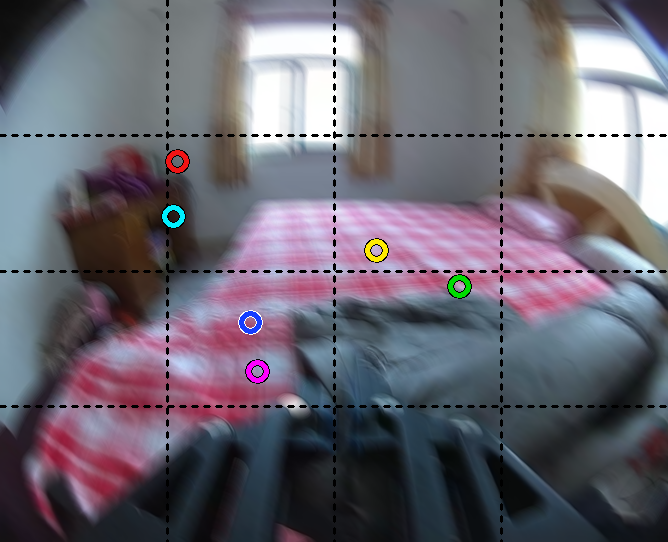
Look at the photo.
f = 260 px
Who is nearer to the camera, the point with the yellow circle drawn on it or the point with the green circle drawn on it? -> The point with the green circle drawn on it.
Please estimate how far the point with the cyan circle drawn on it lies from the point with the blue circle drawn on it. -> 1.90 meters.
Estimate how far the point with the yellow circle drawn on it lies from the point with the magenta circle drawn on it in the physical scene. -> 0.63 meters.
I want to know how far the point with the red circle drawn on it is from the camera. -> 1.90 meters.
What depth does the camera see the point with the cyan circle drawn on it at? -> 1.83 meters.
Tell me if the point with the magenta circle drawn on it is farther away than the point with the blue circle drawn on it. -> No.
